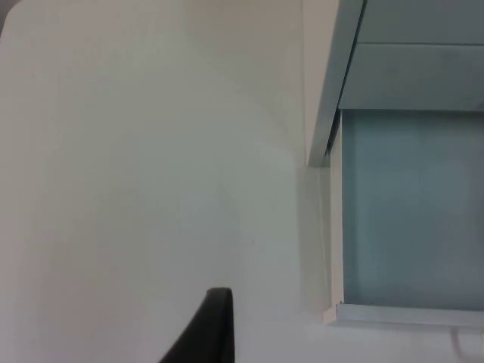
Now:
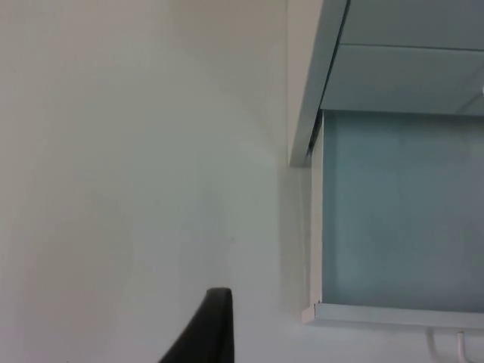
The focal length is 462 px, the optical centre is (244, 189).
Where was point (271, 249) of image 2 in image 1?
[291, 250]
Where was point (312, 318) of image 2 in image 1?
[334, 319]
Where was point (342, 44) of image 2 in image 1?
[359, 42]
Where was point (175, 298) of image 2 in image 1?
[196, 300]
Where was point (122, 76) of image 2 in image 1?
[140, 80]
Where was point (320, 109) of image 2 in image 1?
[338, 108]
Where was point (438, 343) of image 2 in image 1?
[463, 343]
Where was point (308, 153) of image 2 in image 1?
[327, 152]
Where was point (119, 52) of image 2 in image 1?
[137, 57]
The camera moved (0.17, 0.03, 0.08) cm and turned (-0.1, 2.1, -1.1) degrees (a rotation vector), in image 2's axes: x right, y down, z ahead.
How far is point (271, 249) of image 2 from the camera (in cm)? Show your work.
In image 1: (291, 250)
Lens distortion: small
Without the rotation = (291, 250) rotated by (0.1, -2.1, 1.1) degrees = (273, 250)
Parallax in x = 273 - 271 = 2 px, too small to triangulate
Estimated depth ≈ 44.5 cm
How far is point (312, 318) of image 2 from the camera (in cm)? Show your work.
In image 1: (334, 319)
Lens distortion: small
Without the rotation = (334, 319) rotated by (0.1, -2.1, 1.1) degrees = (314, 319)
Parallax in x = 314 - 312 = 2 px, too small to triangulate
Estimated depth ≈ 37.8 cm
